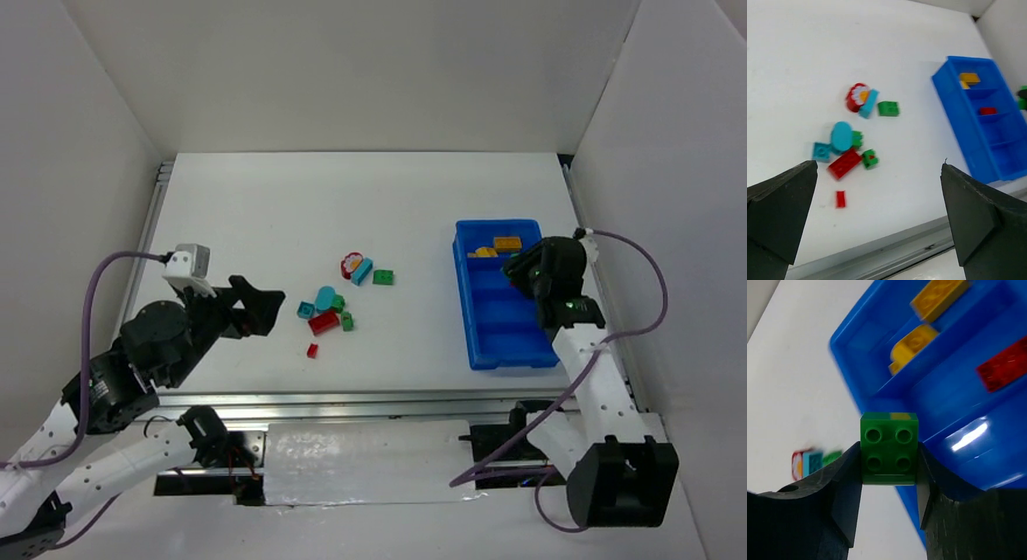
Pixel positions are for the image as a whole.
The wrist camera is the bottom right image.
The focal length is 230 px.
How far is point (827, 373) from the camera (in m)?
0.425
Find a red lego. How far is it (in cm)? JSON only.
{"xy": [1013, 353], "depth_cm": 22.1}
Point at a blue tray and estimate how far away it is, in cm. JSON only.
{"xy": [852, 356], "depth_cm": 30.1}
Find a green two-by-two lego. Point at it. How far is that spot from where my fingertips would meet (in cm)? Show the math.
Where the fingertips would meet: at (889, 447), depth: about 14.9 cm
Green two-by-two lego: at (888, 449), depth: about 12.8 cm
Ahead = object depth - fingertip depth = 12.8 - 14.9 = -2.1 cm
Right of the fingertips: about 0.1 cm
Down from the fingertips: about -0.2 cm
Total distance = sqrt(ahead^2 + right^2 + down^2) = sqrt((-2.1)^2 + 0.1^2 + (-0.2)^2) = 2.1 cm
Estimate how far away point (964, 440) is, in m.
0.275
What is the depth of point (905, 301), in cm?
28.1
